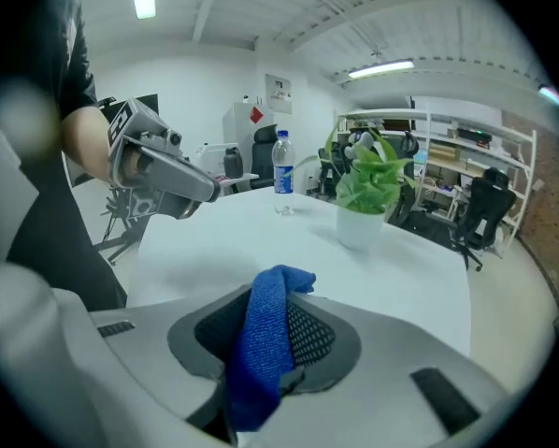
Find which of the spot at pixel (375, 183) and the spot at pixel (229, 172) lies farther from the camera.
spot at pixel (229, 172)
Determine the distance from the spot at pixel (375, 183) to the spot at pixel (334, 249). I need it in inches. Number only.
5.7
How much farther off is the spot at pixel (395, 238) than the spot at pixel (187, 287)? I need it in inches. Number only.
4.2
Estimate the camera's range to the spot at pixel (171, 139). I need it in inches. Number only.
5.8
Is the distance from the camera to the spot at pixel (334, 249) greater than the distance to the spot at pixel (174, 147)? Answer yes or no.
Yes
How much distance lies between the spot at pixel (229, 172) and the spot at pixel (174, 147), point to point? I need it in inches. Number only.
32.8
